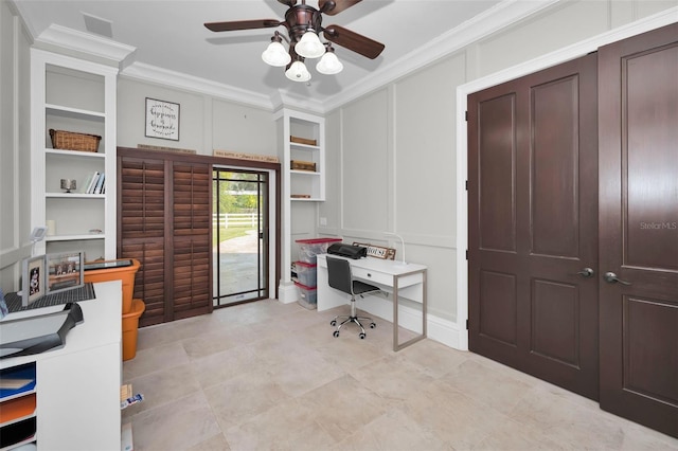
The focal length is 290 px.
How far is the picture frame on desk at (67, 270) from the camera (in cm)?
216.2
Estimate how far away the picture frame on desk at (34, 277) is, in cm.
190.1
